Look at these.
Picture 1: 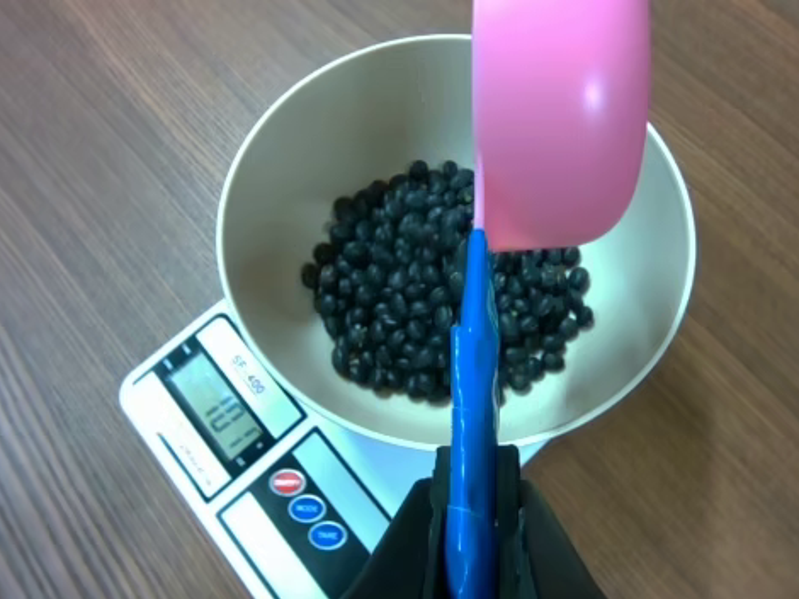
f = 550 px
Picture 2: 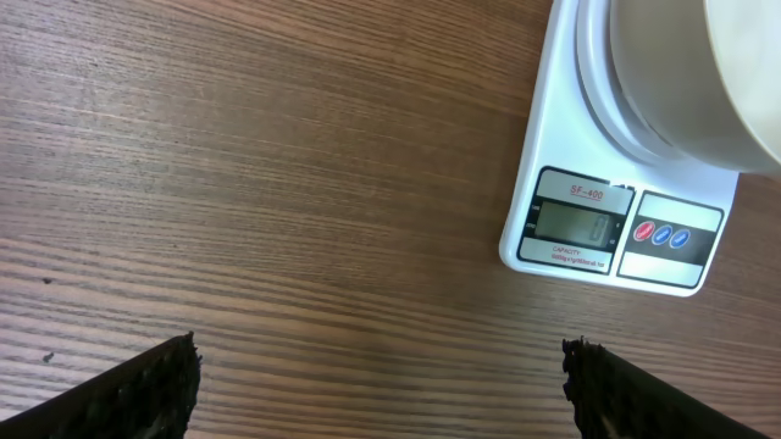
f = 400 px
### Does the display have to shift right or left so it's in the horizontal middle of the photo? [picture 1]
right

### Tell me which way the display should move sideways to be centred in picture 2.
left

